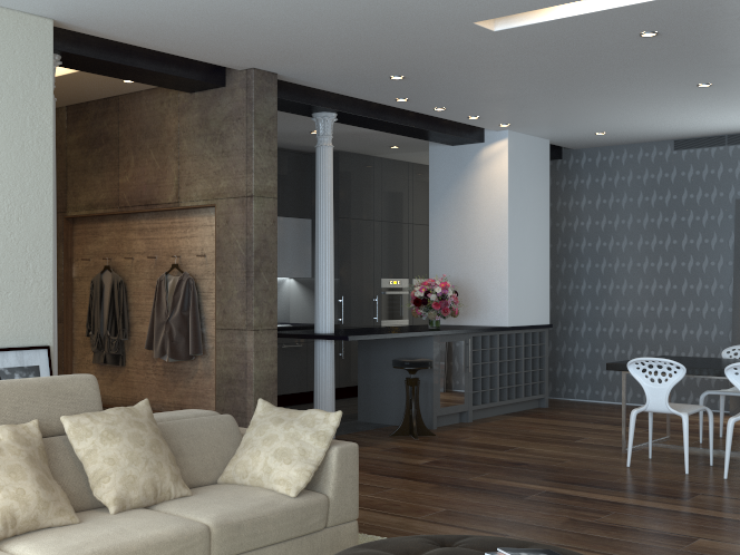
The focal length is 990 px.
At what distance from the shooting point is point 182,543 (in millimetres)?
3864

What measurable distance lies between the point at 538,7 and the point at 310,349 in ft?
20.4

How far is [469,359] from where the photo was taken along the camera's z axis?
9887mm

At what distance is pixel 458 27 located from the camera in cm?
636

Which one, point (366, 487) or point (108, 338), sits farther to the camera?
point (108, 338)

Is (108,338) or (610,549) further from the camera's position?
(108,338)

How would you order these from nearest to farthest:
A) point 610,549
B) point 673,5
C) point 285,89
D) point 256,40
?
point 610,549, point 673,5, point 256,40, point 285,89

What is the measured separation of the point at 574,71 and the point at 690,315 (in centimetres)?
445

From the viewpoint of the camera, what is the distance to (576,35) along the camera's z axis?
6.62 metres

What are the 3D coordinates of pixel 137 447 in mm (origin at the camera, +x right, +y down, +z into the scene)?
(-1013, 741, 4240)

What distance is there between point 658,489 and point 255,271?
3.20 m

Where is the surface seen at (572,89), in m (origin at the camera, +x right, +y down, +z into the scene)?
(1.68, -1.57, 8.43)

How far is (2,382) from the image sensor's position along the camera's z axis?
407cm

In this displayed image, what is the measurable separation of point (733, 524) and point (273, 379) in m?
3.38

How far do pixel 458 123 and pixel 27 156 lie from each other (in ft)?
17.7

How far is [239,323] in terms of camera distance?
24.5 feet

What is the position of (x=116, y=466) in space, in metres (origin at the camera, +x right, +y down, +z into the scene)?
(-1.08, 0.80, 4.13)

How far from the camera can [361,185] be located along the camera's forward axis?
12205mm

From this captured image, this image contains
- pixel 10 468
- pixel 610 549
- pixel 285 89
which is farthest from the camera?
pixel 285 89

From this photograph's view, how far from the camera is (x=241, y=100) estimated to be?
7.47 meters

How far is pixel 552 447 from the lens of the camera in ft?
27.7

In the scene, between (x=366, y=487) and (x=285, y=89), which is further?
(x=285, y=89)

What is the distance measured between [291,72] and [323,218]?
1578mm
